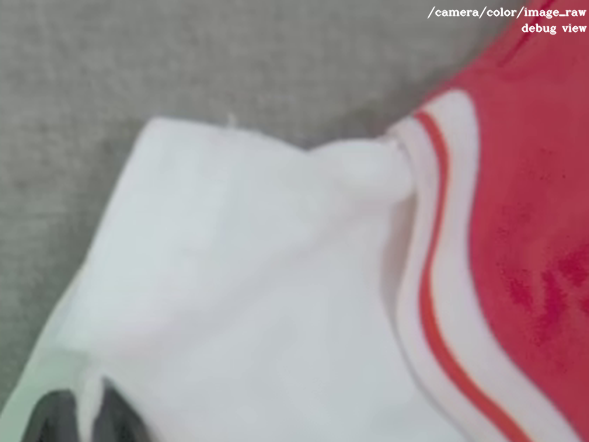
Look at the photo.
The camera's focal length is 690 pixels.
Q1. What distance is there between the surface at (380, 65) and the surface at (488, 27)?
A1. 2.9 centimetres

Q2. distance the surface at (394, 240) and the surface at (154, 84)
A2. 5.6 centimetres

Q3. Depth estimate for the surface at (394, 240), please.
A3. 14.7 centimetres

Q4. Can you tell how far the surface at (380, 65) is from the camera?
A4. 16.1 centimetres

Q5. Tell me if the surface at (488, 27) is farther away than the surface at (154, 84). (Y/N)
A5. Y

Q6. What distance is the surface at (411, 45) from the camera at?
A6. 16.5 centimetres

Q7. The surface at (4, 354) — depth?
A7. 11.8 centimetres

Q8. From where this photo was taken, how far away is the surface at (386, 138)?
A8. 15.7 centimetres

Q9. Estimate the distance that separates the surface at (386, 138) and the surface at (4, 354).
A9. 9.0 centimetres

